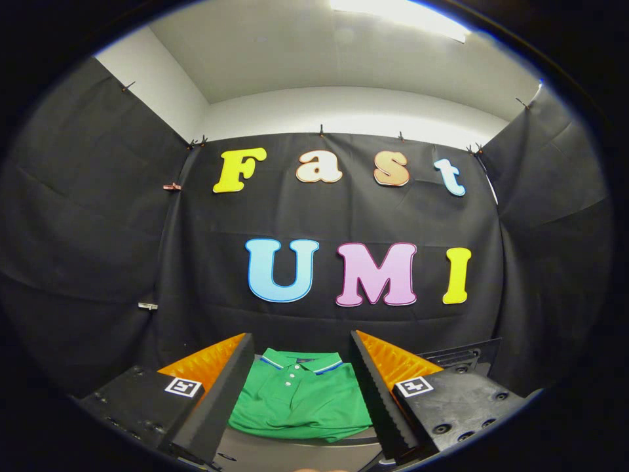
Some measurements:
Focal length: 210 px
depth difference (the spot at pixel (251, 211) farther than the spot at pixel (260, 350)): 7.7in
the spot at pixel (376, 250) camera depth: 34.8in
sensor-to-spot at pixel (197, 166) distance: 42.0in
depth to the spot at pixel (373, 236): 35.5in
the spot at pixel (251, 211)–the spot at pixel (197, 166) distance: 21.5in
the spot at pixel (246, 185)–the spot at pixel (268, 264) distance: 18.8in
